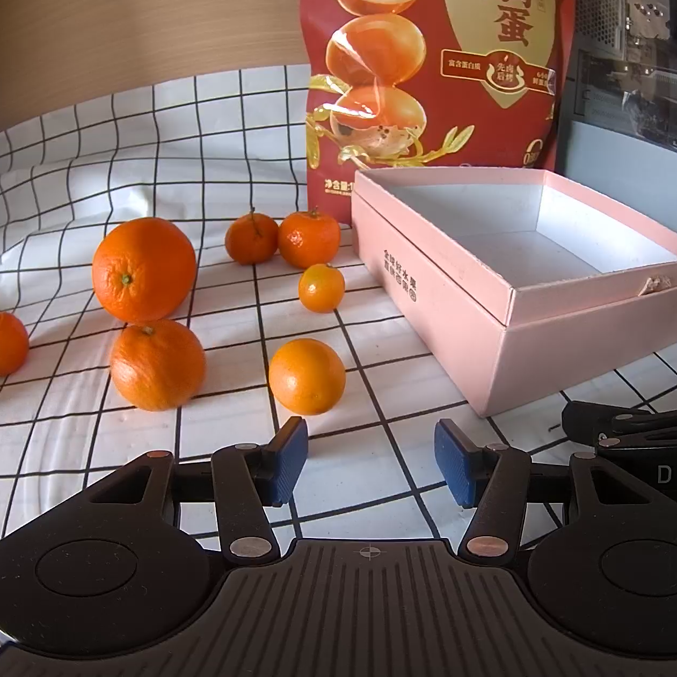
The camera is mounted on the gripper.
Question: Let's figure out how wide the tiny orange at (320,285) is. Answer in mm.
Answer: 29 millimeters

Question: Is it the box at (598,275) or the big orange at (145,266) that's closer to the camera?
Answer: the box

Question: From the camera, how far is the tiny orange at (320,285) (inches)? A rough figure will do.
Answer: 10 inches

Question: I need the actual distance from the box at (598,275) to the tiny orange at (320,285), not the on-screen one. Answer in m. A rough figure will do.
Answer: 0.16 meters

